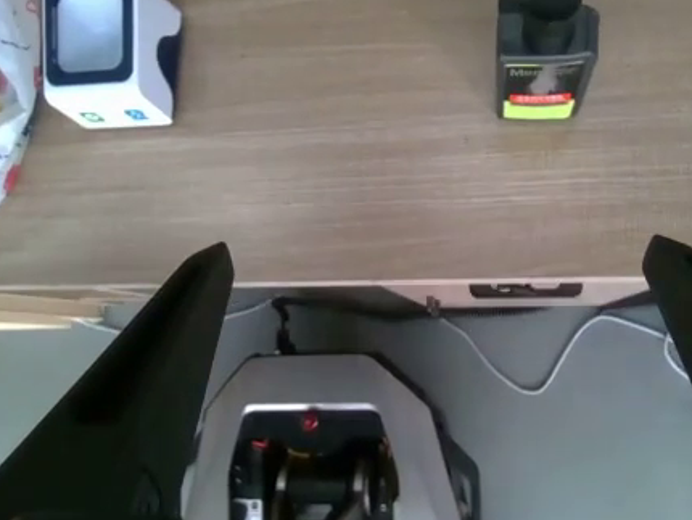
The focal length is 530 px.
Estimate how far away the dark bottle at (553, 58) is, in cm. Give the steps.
Real size ~ 6.1 cm
Edges: (498, 58), (596, 58)
Size in the image = 596 - 498 = 98 px
Depth = focal length * real size / size in the image = 530 * 6.1 / 98 = 33.0 cm
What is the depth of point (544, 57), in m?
0.325
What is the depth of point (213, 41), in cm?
48.7
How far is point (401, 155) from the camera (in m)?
0.442
